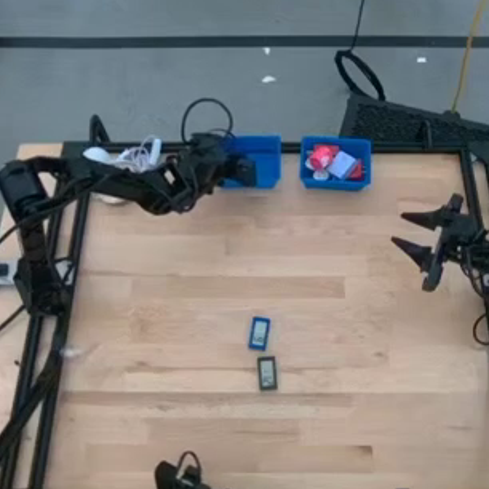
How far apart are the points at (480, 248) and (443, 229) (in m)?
0.073
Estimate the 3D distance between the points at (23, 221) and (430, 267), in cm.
64.4
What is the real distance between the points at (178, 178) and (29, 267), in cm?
29.4
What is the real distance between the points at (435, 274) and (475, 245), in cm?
9.3
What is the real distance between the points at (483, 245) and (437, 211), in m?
0.097
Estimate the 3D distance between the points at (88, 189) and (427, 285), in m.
0.574
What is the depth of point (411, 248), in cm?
89.6
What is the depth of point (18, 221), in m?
0.725
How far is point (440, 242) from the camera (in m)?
0.909
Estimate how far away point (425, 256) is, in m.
0.873
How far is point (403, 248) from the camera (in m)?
0.915
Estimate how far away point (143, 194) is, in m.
0.876
